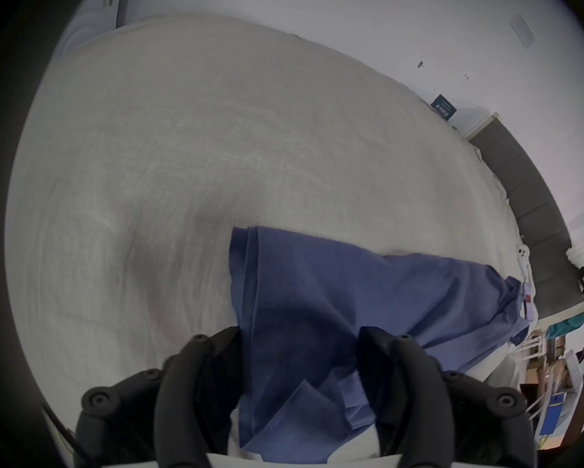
What depth does the camera see the point at (373, 106) at?
1) 6.5 in
2) 3.4 in
3) 12.4 in
4) 23.8 in
-> 3
How far from the camera would you say the point at (192, 145) is?
1) 5.7 in
2) 11.3 in
-> 1
From the viewpoint of this shot, is the point at (254, 183) under 7.6 in away?
1) Yes
2) No
-> 1
